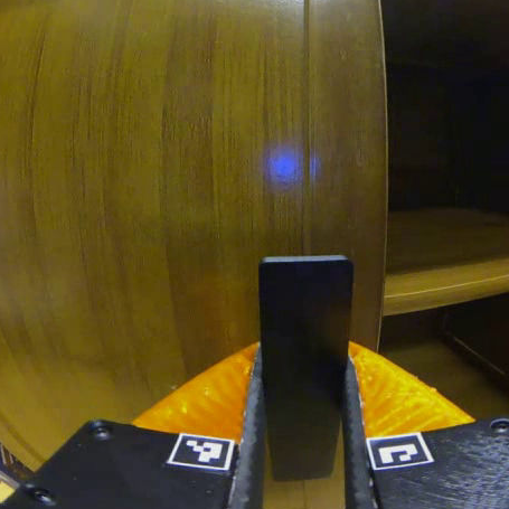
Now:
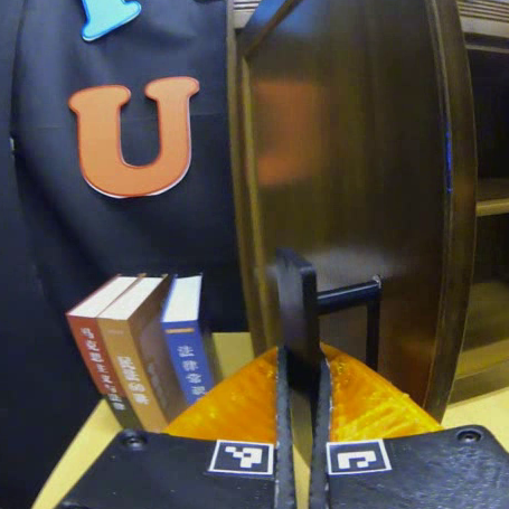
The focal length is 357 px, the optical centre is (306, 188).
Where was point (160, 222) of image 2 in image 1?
hidden
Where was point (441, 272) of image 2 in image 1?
moved
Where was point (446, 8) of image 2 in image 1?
moved
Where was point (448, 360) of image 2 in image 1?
on the gripper
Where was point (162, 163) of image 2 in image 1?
hidden
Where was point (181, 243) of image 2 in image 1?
hidden
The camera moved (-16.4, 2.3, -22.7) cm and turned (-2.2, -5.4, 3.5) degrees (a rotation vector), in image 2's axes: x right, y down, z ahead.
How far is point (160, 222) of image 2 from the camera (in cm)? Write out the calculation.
Match in image 1: hidden, so can't triangulate
Depth ≈ 78.4 cm
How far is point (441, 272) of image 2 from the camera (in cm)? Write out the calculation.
Match in image 1: it moved, so can't triangulate
Depth ≈ 11.1 cm
